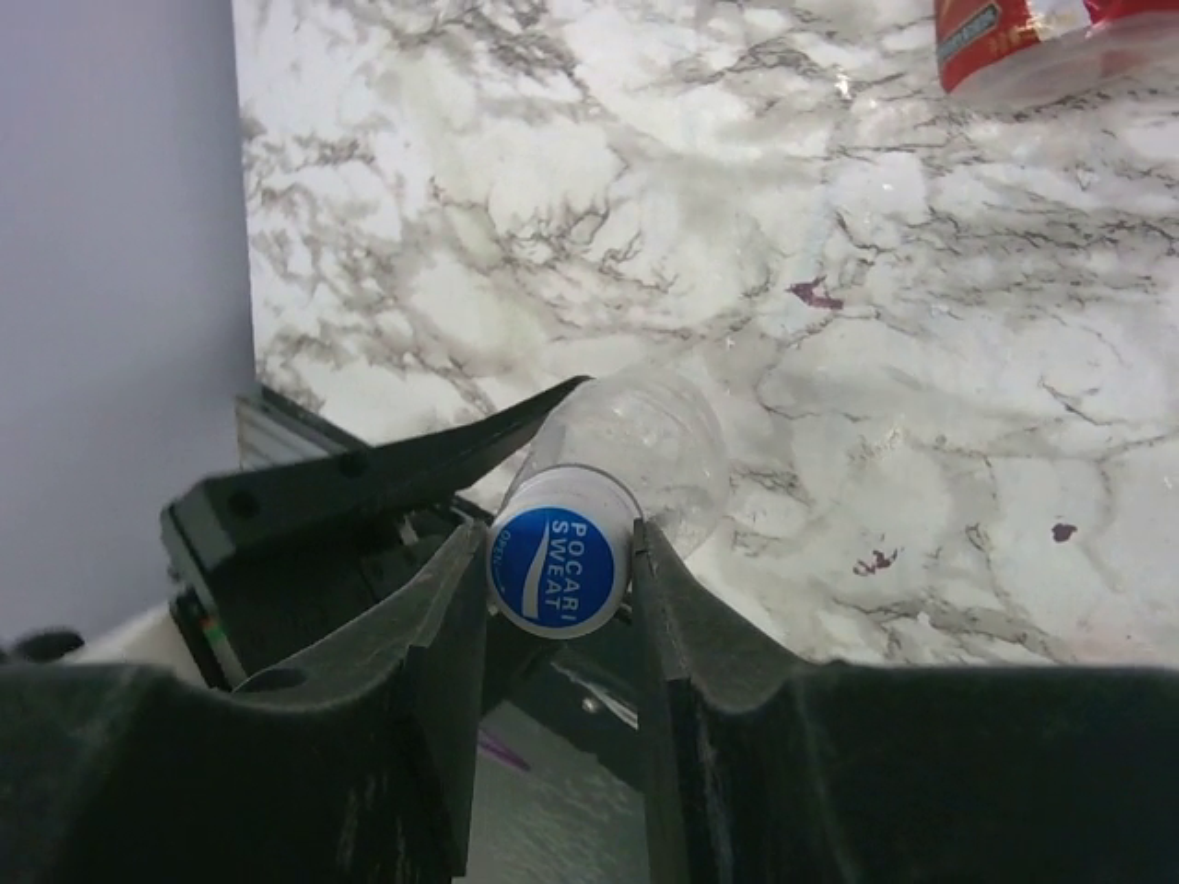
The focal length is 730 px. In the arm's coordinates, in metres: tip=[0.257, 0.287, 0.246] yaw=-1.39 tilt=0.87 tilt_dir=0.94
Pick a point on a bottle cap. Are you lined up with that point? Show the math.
Bottle cap: at (559, 551)
Spot straight below the gripper: (566, 541)
Gap right in the picture ~ 0.006 m
Gap up in the picture ~ 0.003 m
Picture right, in the arm's axes = (cos(yaw), sin(yaw)) = (cos(-1.39), sin(-1.39)) = (0.180, -0.984)
Picture up, in the arm's axes = (-sin(yaw), cos(yaw)) = (0.984, 0.180)
Move = gap right * picture right + gap up * picture up = 0.006 * (0.180, -0.984) + 0.003 * (0.984, 0.180) = (0.004, -0.005) m
Target = tip + move = (0.257, 0.287) + (0.004, -0.005) = (0.261, 0.282) m
Length of the move = sqrt(0.004**2 + (-0.005)**2) = 0.006 m
Lined up (within 0.02 m)? 0.006 < 0.02, so yes
